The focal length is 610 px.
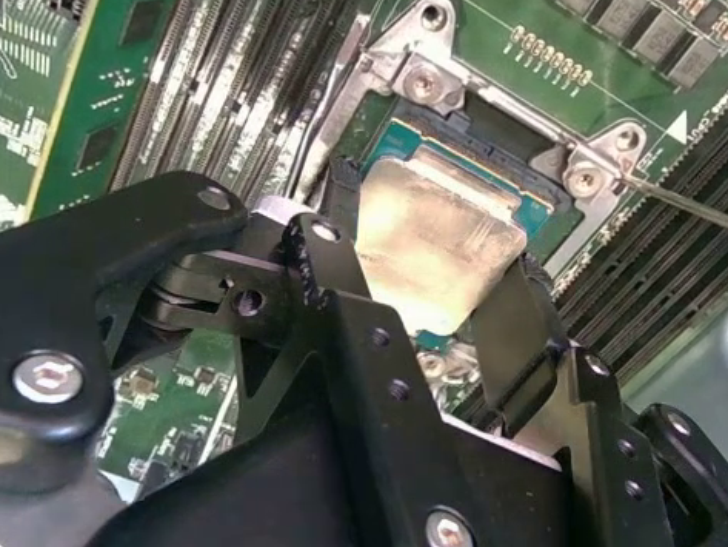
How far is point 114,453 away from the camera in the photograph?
0.711ft

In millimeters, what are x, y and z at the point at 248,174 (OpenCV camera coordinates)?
(-29, -25, 154)

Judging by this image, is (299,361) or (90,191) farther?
(90,191)

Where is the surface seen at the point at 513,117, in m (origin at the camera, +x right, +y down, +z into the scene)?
(0.035, -0.037, 0.142)

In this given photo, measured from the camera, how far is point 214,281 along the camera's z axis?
102 millimetres

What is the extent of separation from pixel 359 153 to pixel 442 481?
9.8cm

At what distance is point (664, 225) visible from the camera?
0.520 ft

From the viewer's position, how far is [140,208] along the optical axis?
0.094m

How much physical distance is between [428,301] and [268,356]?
5.7 centimetres

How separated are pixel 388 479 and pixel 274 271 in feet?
0.167

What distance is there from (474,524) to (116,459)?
0.188 meters

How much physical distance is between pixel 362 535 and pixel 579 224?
0.117 meters

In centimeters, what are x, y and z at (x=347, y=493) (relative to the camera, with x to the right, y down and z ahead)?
(-0.2, 2.5, 6.9)

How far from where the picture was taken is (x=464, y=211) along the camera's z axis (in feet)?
0.461

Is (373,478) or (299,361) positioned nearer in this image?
(373,478)

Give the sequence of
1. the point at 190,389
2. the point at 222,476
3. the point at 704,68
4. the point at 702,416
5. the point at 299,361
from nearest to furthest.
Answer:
1. the point at 222,476
2. the point at 299,361
3. the point at 704,68
4. the point at 702,416
5. the point at 190,389

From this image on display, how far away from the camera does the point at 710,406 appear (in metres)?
0.168

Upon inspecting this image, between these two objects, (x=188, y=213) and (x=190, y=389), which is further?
(x=190, y=389)

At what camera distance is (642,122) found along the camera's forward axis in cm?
14.3

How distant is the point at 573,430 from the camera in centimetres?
9.7

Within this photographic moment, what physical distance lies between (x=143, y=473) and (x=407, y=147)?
15.8 cm

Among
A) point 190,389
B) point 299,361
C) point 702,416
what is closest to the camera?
point 299,361

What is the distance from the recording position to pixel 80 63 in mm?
109
